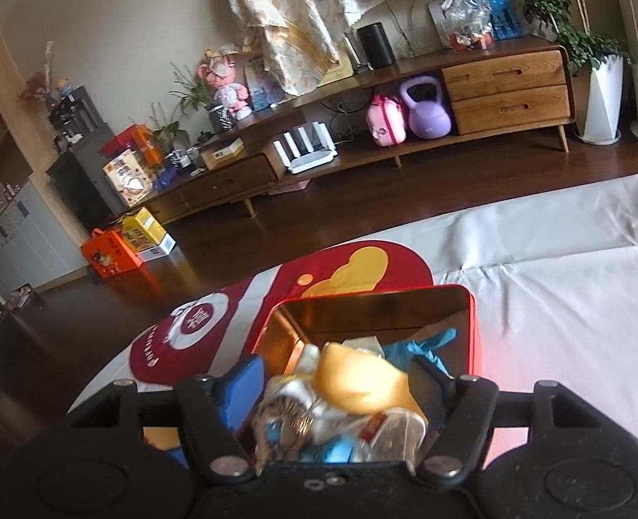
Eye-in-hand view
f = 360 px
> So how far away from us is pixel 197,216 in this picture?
226.2 cm
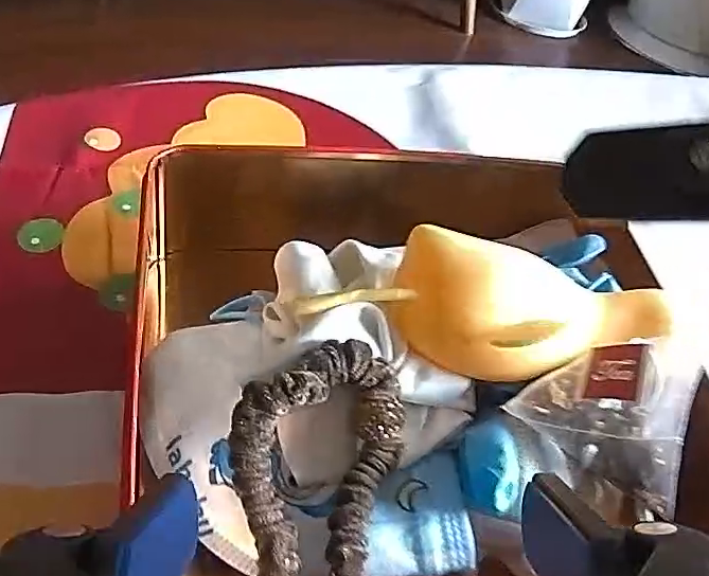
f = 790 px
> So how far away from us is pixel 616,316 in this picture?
23.2 cm
